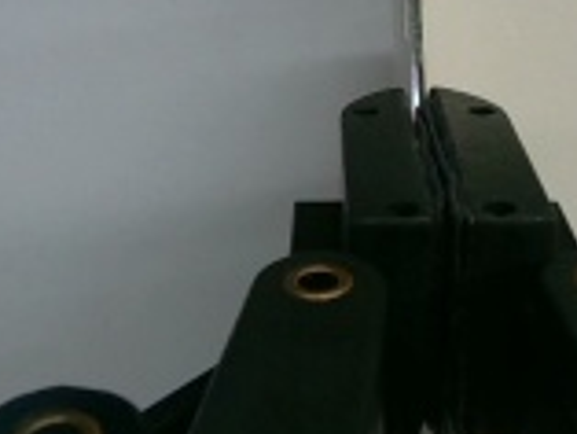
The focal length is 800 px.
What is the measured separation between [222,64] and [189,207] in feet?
0.122

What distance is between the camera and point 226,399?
0.063 metres

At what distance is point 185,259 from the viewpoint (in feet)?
0.488

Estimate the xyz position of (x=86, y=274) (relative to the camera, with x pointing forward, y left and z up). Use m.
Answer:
(0.145, 0.035, -0.010)

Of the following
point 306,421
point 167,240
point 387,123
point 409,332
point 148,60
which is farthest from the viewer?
point 148,60

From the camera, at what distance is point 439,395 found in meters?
0.089

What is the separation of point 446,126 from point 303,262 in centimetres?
3.5

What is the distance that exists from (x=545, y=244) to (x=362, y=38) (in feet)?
0.370

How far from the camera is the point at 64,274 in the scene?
0.144m

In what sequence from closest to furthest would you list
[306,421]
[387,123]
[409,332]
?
[306,421] < [409,332] < [387,123]

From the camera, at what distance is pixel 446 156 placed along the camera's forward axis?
0.098m

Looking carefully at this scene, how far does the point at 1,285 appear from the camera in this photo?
0.142m

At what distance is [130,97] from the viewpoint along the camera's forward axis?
16.7cm

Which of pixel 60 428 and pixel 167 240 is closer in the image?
pixel 60 428

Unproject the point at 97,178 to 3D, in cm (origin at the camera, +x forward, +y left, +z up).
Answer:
(15.6, 3.6, 0.7)

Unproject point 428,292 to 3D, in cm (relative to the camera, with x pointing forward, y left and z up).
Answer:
(8.5, -1.5, -0.8)

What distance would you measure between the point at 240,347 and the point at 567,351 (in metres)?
0.029

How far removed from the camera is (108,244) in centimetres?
14.9

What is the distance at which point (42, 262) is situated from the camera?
14.5 cm

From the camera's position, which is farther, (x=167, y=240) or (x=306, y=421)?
(x=167, y=240)

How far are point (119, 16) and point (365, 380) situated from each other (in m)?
0.135
